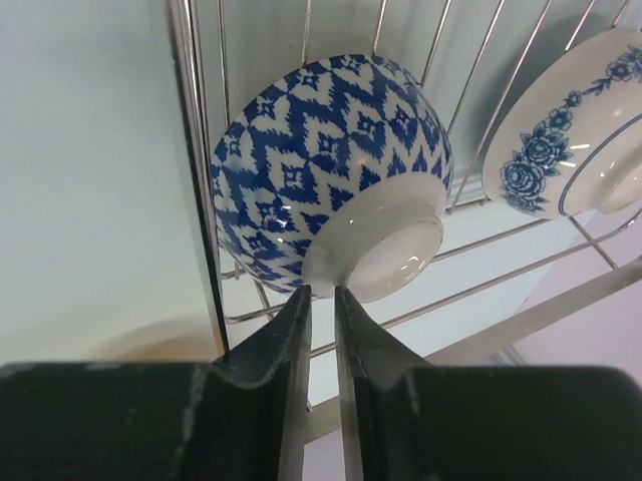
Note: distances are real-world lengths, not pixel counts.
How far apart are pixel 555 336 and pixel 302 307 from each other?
1.813 feet

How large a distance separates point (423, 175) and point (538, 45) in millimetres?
156

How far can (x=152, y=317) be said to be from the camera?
0.798 ft

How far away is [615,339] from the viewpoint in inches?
18.24

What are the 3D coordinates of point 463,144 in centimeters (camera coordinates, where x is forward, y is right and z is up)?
(26.6, 9.4, 6.7)

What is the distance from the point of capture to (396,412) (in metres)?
0.043

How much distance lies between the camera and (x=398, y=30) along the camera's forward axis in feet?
0.598

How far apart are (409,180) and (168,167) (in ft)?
0.359

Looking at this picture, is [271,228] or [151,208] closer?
[271,228]

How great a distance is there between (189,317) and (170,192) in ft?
0.341

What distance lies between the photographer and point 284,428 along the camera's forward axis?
0.221ft

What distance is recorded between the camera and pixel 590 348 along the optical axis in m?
0.498

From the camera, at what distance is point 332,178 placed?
0.133m

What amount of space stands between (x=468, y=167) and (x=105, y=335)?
0.268 meters

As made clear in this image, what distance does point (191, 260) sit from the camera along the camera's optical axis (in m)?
0.224

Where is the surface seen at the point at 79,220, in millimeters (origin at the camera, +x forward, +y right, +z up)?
(177, -112, 10)

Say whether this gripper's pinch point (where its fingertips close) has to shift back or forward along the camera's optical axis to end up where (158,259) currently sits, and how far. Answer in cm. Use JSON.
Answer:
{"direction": "forward", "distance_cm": 6.4}

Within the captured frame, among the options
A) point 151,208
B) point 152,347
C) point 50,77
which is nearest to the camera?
point 50,77

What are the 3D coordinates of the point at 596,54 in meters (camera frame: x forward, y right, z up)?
(0.208, 0.145, 0.101)

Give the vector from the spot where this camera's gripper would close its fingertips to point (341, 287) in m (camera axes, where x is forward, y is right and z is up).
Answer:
(-0.009, 0.007, 0.001)

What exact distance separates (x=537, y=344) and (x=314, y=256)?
567 mm

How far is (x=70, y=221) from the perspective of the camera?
17.5cm

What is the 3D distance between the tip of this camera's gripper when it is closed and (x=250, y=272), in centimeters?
3.6

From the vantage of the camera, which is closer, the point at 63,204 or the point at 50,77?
the point at 50,77

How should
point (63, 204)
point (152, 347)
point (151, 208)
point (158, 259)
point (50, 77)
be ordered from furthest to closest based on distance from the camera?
point (152, 347)
point (158, 259)
point (151, 208)
point (63, 204)
point (50, 77)

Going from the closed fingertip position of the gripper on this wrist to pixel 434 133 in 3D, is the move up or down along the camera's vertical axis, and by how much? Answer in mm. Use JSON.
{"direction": "up", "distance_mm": 59}

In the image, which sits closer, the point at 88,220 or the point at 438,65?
the point at 88,220
